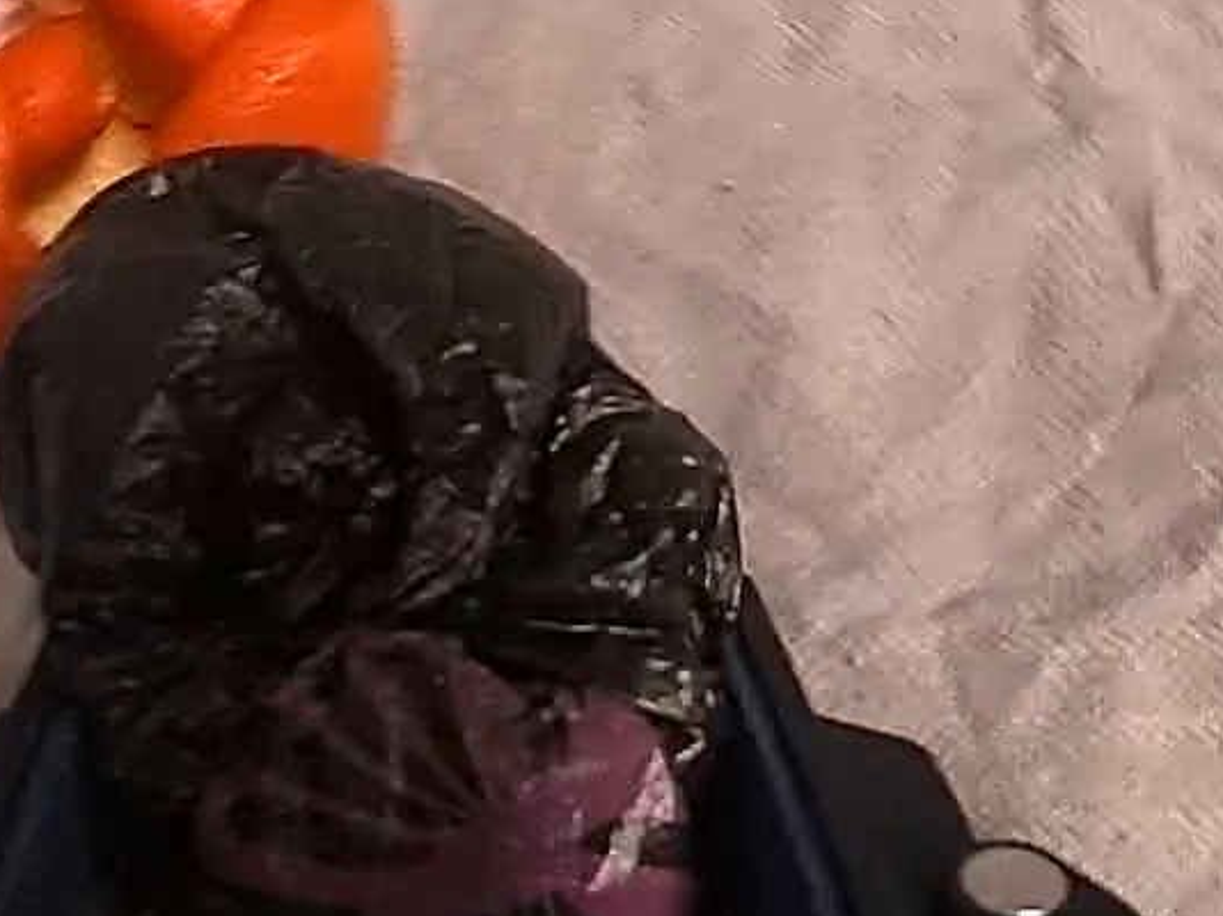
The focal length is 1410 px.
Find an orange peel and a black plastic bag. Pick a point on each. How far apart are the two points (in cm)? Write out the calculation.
Orange peel: pixel (136, 120), depth ~ 15.4 cm
Black plastic bag: pixel (388, 601), depth ~ 9.6 cm
Offset across the image ~ 4.9 cm
Depth offset = 15.4 - 9.6 = 5.8 cm
Distance = sqrt(offset across the image**2 + depth offset**2) = sqrt(4.9**2 + 5.8**2) = 7.6 cm
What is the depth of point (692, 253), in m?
0.151
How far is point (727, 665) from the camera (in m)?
0.099
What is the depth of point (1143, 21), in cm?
14.6
